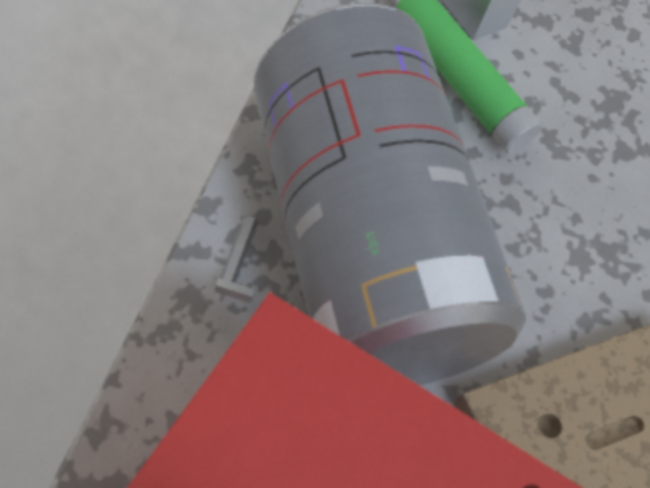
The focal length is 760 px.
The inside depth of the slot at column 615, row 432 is 0.003 m.
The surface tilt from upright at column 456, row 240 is 77°.
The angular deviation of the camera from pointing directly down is 30°.
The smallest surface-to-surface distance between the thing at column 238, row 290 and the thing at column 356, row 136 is 0.015 m.
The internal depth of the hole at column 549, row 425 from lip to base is 0.007 m.
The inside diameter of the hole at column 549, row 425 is 0.009 m.
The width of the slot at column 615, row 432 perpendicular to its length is 0.006 m.
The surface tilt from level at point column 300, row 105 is 49°.
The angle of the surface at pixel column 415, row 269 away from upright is 77°.
